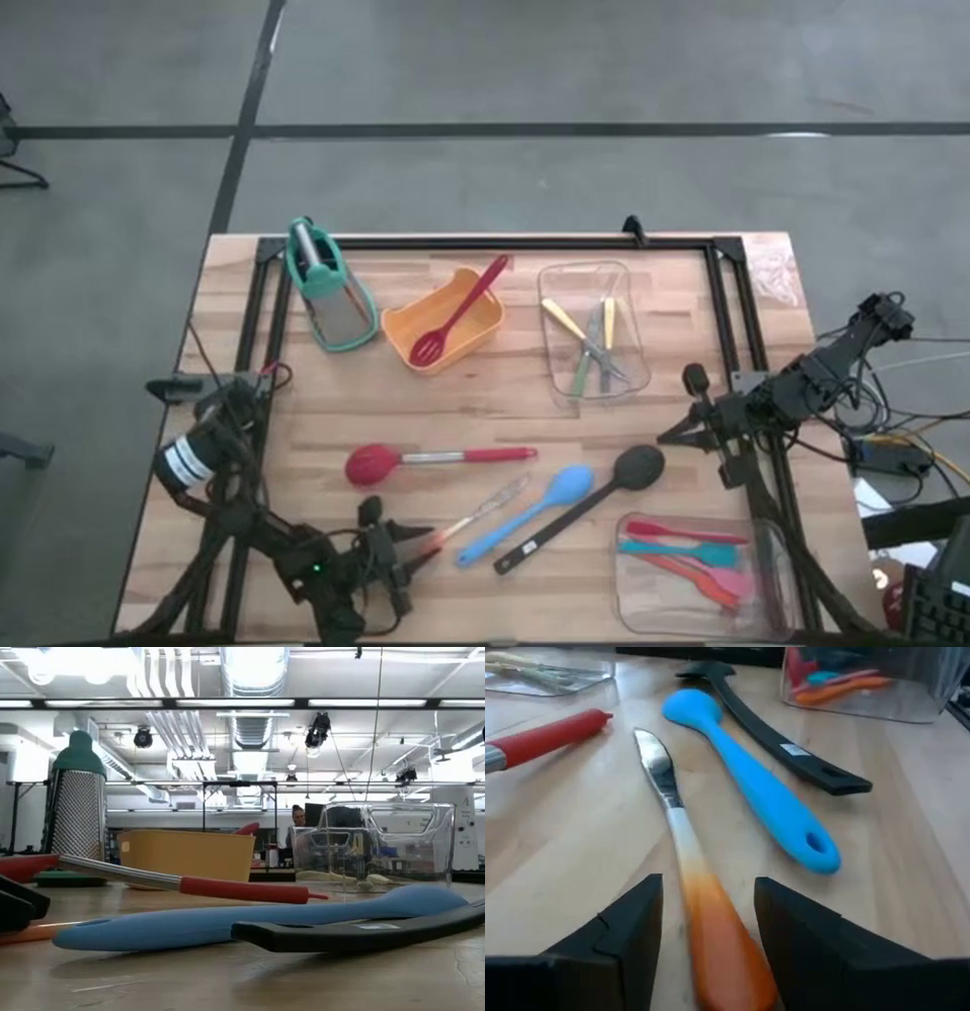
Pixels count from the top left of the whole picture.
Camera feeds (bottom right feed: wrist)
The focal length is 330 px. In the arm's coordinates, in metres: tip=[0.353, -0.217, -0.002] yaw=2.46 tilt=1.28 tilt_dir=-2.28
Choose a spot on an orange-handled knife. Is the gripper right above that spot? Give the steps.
Orange-handled knife: at (687, 874)
Spot straight below the gripper: (710, 889)
Error right in the image ~ -0.006 m
Error up in the image ~ 0.006 m
Image right, in the arm's axes = (cos(yaw), sin(yaw)) = (cos(2.46), sin(2.46)) = (-0.777, 0.630)
Image up, in the arm's axes = (-sin(yaw), cos(yaw)) = (-0.630, -0.777)
Move = error right * image right + error up * image up = -0.006 * (-0.777, 0.630) + 0.006 * (-0.630, -0.777) = (0.001, -0.008) m
Target = tip + move = (0.353, -0.217) + (0.001, -0.008) = (0.354, -0.225) m
Length of the move = sqrt(0.001**2 + (-0.008)**2) = 0.008 m
Lined up (within 0.02 m)? 0.008 < 0.02, so yes
